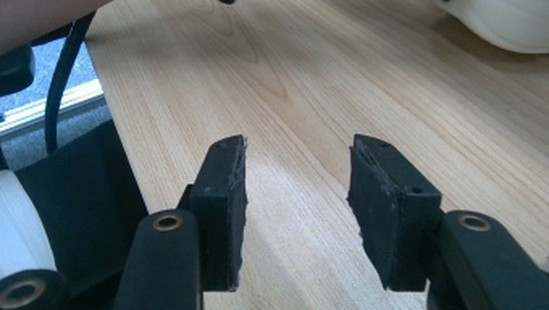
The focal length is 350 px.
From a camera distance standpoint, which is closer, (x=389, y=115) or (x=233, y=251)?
(x=233, y=251)

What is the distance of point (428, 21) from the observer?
265mm

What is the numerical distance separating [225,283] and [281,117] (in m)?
0.143

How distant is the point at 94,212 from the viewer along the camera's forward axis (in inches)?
9.87

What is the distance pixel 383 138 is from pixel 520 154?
0.071m

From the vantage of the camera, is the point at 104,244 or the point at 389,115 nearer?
the point at 389,115

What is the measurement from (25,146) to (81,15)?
988 mm

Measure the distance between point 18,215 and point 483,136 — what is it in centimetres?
30.8

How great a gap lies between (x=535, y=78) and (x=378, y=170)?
206 millimetres

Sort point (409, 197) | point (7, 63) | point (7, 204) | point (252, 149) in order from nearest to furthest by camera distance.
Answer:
point (409, 197) < point (252, 149) < point (7, 204) < point (7, 63)

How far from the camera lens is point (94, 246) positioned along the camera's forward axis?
0.237 metres

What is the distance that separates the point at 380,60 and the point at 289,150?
0.100 metres

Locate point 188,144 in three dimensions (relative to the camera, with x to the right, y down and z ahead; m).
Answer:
(-0.050, -0.006, 0.201)

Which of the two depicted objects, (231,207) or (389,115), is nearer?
(231,207)

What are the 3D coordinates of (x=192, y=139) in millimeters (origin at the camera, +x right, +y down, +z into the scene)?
(-47, -9, 203)

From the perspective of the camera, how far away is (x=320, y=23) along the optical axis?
0.880 feet

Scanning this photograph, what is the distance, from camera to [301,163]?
0.623 ft

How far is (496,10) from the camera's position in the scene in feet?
0.673

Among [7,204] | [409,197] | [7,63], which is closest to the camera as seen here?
[409,197]

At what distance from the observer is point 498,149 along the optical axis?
19.1 centimetres

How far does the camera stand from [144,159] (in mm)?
197

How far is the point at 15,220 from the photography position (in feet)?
0.801

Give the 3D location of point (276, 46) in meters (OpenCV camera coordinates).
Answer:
(0.002, -0.080, 0.253)
